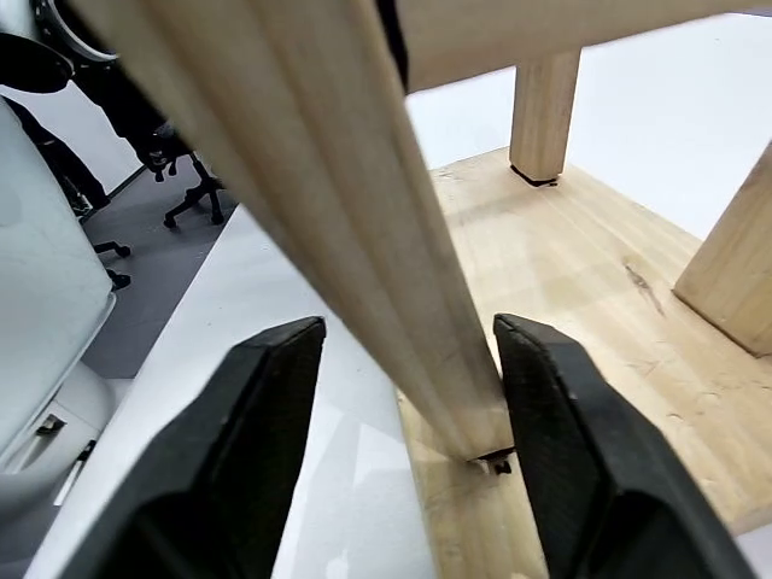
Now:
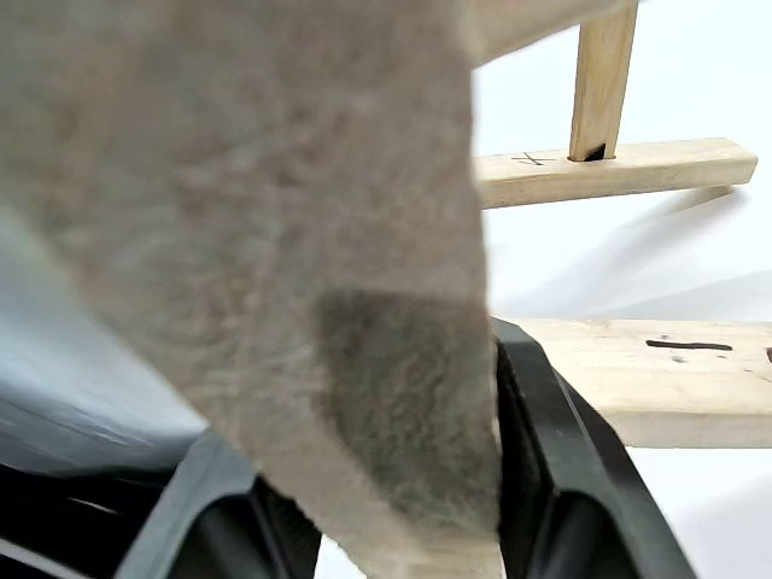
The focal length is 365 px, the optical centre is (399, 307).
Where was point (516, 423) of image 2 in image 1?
on the gripper
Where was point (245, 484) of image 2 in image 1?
moved
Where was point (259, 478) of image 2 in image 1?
moved
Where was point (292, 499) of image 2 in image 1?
moved
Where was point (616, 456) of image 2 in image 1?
on the gripper
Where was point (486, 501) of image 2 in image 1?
moved
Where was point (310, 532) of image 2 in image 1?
on the gripper
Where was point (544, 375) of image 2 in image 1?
on the gripper
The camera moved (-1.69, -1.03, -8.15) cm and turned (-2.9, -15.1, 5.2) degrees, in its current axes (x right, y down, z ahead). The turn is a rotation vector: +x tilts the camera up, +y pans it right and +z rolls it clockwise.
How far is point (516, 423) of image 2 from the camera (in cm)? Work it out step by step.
Same point in image 1: it moves with the camera, so can't triangulate
Depth ≈ 5.8 cm
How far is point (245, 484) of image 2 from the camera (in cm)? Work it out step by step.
Same point in image 1: it moved, so can't triangulate
Depth ≈ 5.6 cm
